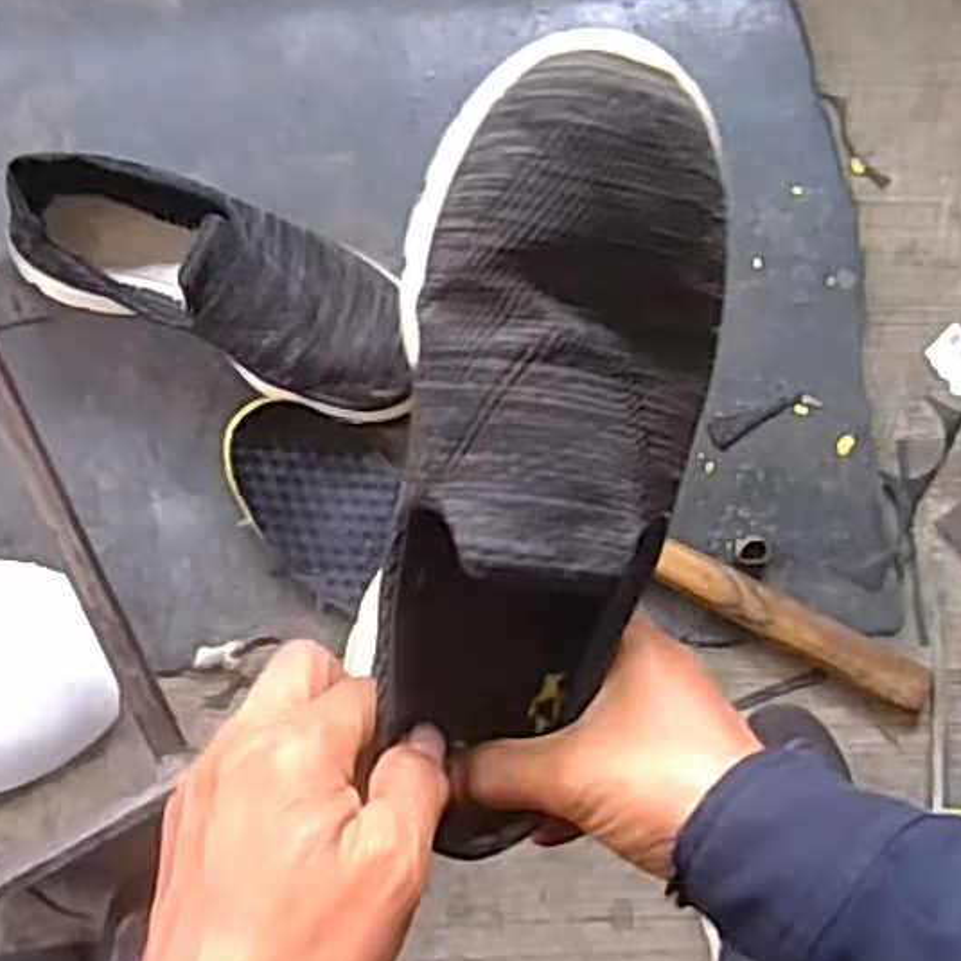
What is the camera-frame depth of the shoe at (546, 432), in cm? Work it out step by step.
Edges: (582, 31), (525, 740)
Physical span across the view ≈ 22.5 cm
Span in pixels = sqrt((582 - 525)^2 + (740 - 31)^2) = 711 px
Focal length ≈ 1190 px
Depth = focal length * physical span / span in pixels = 1190 * 22.5 / 711 = 37.7 cm
